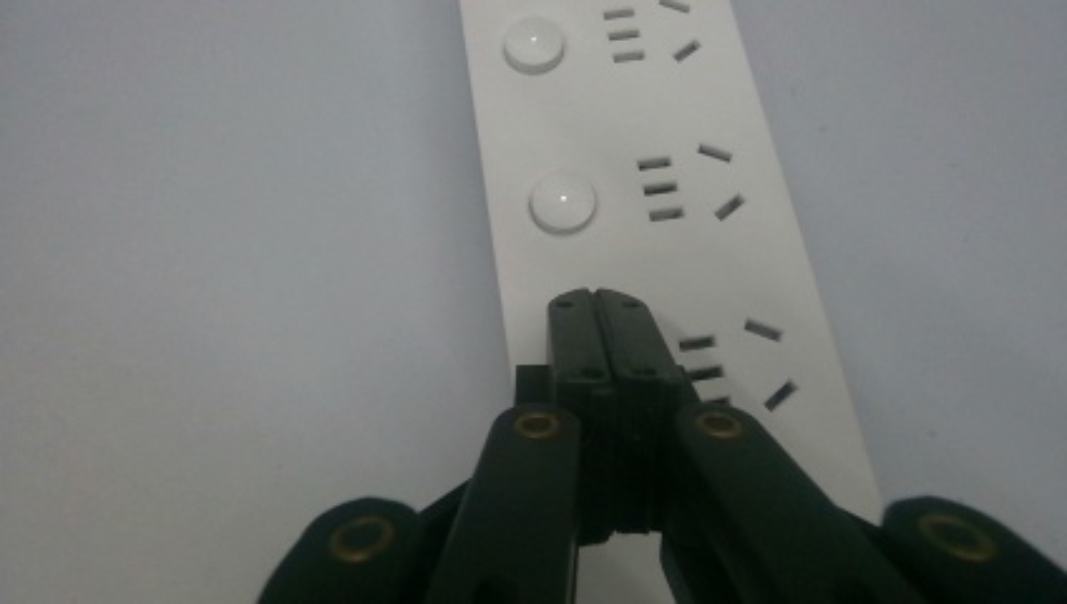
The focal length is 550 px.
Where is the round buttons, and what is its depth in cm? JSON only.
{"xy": [562, 202], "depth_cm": 11.8}
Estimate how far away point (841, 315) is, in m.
0.145
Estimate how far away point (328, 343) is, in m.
0.143
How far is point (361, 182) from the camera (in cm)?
15.6
